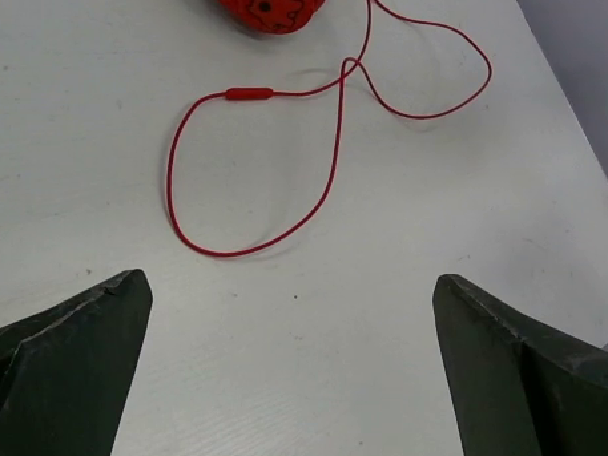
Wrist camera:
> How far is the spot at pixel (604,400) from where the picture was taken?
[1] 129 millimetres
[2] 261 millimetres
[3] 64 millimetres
[3]
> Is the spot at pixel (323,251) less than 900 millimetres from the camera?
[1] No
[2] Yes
[2]
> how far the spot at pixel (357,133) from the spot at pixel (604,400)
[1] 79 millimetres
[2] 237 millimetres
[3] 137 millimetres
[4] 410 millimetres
[4]
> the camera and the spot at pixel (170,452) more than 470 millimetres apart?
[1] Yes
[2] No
[2]
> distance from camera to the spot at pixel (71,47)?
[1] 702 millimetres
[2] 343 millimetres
[2]
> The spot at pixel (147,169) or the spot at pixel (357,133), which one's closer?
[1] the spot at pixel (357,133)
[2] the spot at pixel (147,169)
[2]
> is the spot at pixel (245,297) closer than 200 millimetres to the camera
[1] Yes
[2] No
[2]
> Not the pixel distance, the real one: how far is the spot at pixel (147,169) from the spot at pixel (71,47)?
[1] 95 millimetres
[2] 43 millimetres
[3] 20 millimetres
[1]
